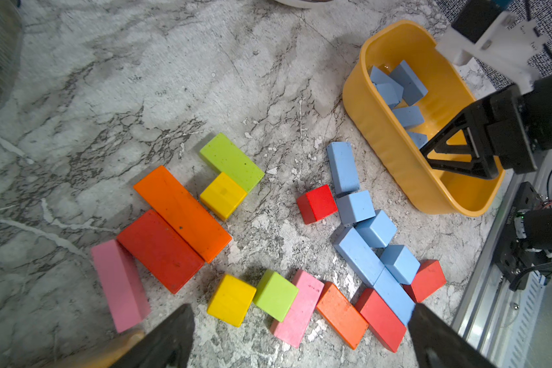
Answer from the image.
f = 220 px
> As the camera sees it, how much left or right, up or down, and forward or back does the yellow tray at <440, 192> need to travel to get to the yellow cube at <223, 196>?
Left: 23 cm, down: 0 cm and back: 6 cm
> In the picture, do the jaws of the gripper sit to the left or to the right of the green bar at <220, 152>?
Right
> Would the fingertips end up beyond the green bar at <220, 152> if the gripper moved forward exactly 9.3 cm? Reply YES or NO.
NO
